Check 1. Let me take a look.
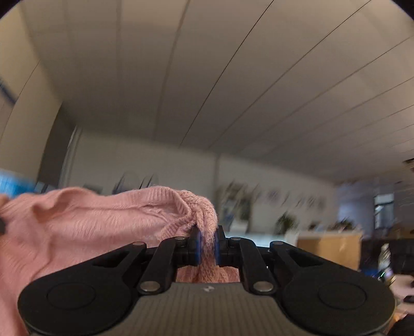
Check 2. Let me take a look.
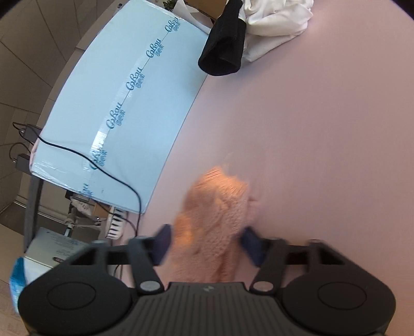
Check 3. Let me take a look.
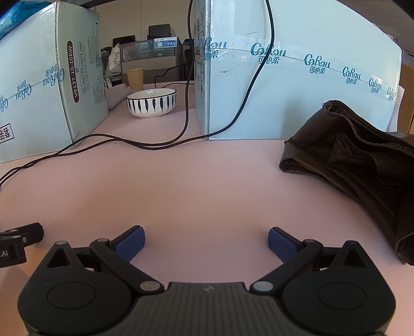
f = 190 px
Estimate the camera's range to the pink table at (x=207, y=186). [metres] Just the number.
0.20

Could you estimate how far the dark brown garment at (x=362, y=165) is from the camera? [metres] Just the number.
0.17

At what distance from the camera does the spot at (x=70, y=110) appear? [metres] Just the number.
0.25

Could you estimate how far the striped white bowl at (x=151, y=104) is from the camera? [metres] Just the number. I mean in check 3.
0.35

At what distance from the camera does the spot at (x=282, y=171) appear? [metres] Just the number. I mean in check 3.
0.23

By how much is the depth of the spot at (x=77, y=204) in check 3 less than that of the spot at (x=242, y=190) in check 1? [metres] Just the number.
4.03

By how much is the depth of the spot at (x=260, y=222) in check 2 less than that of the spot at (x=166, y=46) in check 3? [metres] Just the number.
1.44

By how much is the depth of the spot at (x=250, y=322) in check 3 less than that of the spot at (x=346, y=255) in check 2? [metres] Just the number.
0.05

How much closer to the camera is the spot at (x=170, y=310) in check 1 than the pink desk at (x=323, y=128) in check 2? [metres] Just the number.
0.08

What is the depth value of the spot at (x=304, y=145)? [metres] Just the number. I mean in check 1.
3.32

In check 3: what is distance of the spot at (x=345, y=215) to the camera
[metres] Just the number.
0.17

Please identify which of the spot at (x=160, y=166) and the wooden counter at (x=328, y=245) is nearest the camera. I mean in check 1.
wooden counter at (x=328, y=245)

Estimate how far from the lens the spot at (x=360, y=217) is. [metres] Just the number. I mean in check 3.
0.17

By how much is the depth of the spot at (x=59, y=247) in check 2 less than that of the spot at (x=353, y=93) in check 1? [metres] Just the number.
1.25

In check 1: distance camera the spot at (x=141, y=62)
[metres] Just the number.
1.80

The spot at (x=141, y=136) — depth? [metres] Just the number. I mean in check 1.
3.81

